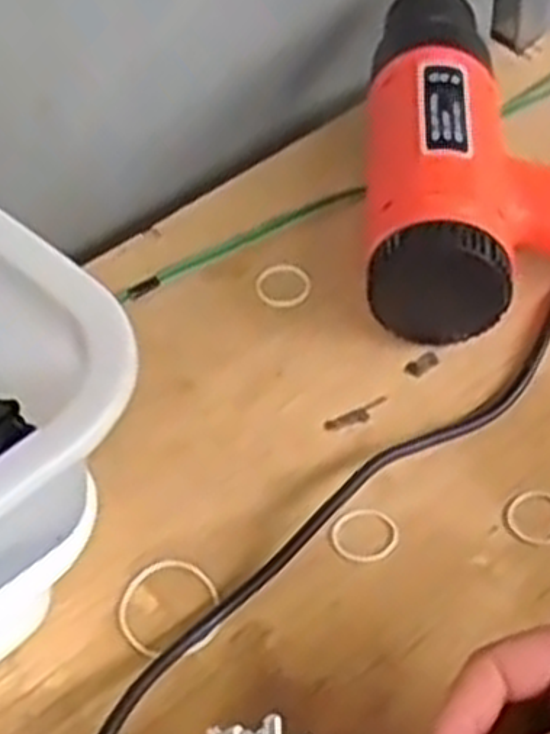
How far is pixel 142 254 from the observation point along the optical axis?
0.639 meters

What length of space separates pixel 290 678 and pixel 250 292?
229mm

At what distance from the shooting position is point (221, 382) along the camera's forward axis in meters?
0.570

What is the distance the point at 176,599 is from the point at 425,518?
118 mm

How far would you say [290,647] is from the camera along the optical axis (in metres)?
0.464

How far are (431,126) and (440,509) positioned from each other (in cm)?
19.4

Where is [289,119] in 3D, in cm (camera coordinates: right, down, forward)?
(1.1, -15.1, 74.5)

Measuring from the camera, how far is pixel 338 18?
73.3 centimetres

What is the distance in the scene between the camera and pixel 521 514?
50.1cm

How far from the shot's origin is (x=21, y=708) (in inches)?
17.94

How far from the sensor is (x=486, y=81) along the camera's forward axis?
0.615m

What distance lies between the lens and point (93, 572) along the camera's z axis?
0.495 metres

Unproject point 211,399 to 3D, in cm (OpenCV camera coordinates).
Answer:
(-3.1, 1.7, 56.1)

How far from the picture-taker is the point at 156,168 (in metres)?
0.694

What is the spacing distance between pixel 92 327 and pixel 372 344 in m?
0.227

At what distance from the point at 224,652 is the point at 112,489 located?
98 millimetres

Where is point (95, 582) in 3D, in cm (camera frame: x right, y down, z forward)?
(-7.9, 9.5, 49.2)
